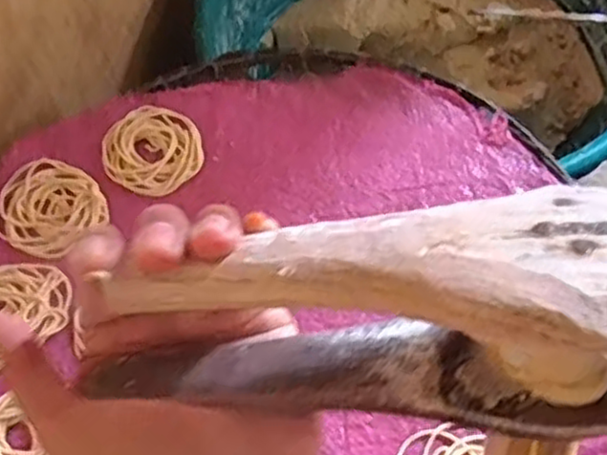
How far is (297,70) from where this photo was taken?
0.536 metres

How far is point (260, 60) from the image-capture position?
0.542m

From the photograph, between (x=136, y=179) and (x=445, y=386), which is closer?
(x=445, y=386)

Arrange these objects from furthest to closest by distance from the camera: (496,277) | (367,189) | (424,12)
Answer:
(424,12)
(367,189)
(496,277)

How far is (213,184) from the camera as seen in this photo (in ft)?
1.589

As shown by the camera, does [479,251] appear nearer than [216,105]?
Yes

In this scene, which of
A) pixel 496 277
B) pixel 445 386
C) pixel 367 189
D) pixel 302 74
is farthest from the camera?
pixel 302 74

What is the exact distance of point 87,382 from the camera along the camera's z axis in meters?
0.265

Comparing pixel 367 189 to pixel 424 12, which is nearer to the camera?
pixel 367 189

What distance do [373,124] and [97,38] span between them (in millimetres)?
282

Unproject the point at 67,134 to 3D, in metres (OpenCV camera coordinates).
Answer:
(-0.163, -0.064, 0.503)

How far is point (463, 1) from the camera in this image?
2.599 feet

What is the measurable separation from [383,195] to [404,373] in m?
0.228

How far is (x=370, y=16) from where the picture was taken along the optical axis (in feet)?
2.687

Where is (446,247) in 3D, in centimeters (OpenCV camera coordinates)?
(4.4, 0.6, 22.4)

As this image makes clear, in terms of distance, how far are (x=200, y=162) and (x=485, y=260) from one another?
0.308 metres

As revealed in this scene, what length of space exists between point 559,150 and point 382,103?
34.7cm

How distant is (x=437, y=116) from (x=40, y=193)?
0.272 m

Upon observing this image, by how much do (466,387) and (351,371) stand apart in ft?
0.130

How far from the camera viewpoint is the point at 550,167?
0.473 metres

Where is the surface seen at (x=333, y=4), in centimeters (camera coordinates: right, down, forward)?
(3.4, -25.6, 83.8)

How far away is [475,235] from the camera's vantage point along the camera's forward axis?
0.227 meters

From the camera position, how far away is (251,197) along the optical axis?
1.569 ft
